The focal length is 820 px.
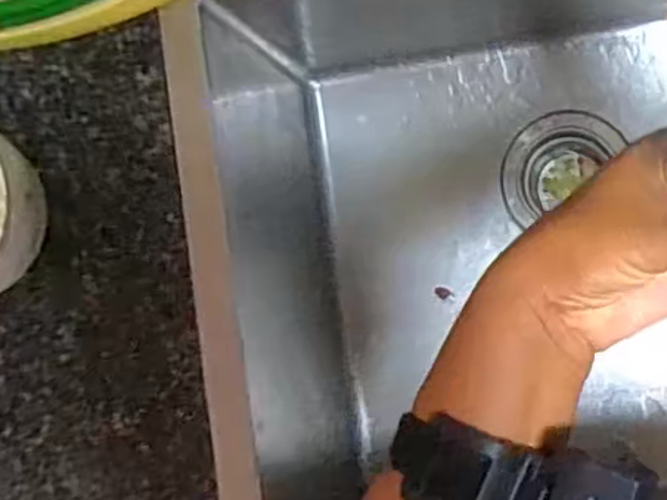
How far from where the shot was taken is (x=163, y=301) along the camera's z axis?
0.526 m

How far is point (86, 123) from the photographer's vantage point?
1.794ft

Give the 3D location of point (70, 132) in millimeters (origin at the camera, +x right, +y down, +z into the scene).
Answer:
(-148, -71, 550)

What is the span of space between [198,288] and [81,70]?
0.501 ft

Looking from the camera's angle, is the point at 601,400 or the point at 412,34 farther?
the point at 412,34

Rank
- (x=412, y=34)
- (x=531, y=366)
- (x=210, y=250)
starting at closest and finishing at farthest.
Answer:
1. (x=531, y=366)
2. (x=210, y=250)
3. (x=412, y=34)

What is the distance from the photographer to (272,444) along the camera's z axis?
1.715ft

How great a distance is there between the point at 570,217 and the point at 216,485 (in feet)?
0.963

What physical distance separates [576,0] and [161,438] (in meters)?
0.431

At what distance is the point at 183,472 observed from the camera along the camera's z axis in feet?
1.706

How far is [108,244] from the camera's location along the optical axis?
1.767 ft

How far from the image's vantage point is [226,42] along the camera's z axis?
22.10 inches

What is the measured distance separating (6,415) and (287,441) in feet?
0.529

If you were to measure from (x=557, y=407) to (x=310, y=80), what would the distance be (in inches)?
18.14

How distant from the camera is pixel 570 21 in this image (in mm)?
631

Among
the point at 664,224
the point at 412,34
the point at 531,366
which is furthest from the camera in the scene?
the point at 412,34

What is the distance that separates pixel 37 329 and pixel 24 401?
1.68 inches

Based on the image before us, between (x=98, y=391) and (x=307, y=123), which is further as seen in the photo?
(x=307, y=123)

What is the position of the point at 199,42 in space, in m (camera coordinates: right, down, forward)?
(-0.073, -0.126, 0.532)

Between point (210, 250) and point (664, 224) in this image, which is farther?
point (210, 250)

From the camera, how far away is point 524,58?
0.657m

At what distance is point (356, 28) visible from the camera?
70.3 cm

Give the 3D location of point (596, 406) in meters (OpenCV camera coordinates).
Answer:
(0.208, 0.124, 0.624)
